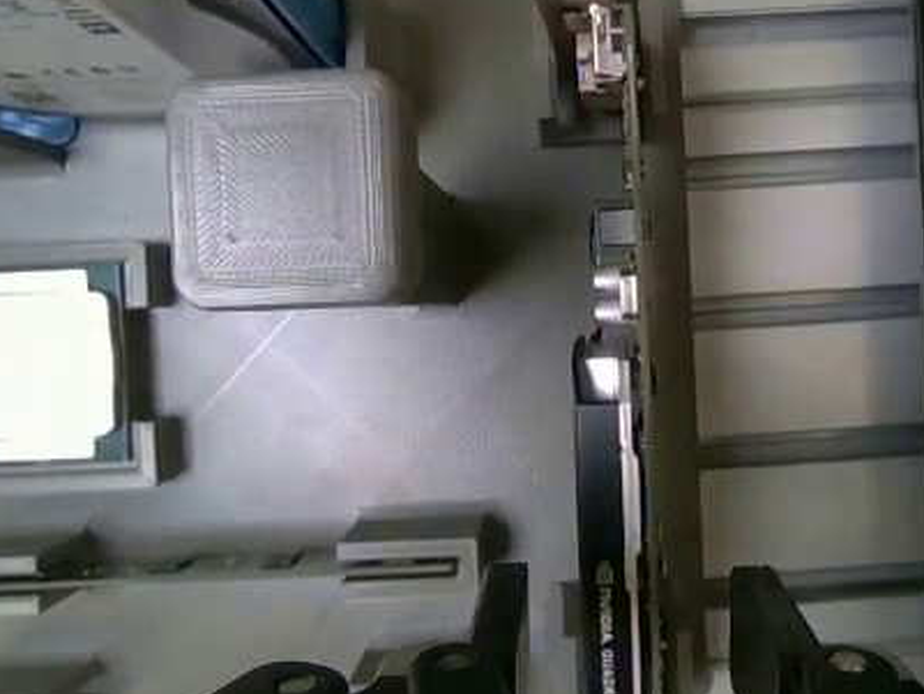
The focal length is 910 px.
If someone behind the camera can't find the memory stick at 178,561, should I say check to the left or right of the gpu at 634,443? Left
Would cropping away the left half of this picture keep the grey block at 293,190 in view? No
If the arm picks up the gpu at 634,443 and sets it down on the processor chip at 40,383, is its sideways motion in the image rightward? No
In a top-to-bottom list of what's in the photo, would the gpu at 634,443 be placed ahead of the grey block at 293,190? No
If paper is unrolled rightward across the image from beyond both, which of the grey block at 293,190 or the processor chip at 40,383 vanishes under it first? The processor chip
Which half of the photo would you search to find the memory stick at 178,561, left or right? Left
